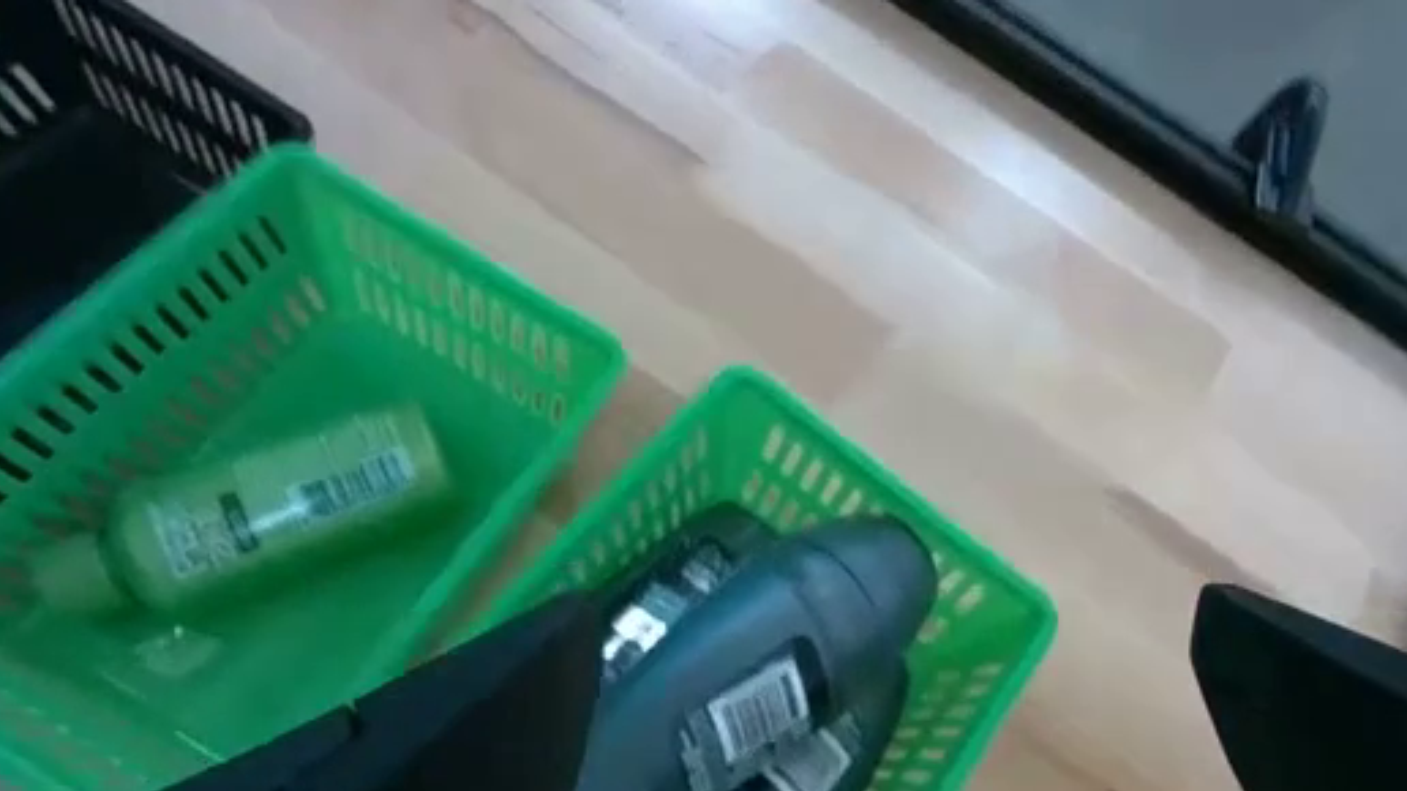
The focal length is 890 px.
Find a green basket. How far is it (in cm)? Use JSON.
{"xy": [304, 309], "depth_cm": 26.7}
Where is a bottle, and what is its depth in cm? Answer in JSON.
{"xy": [214, 527], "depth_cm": 22.4}
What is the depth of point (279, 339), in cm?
26.4
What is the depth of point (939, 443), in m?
0.313
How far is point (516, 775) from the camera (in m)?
0.083
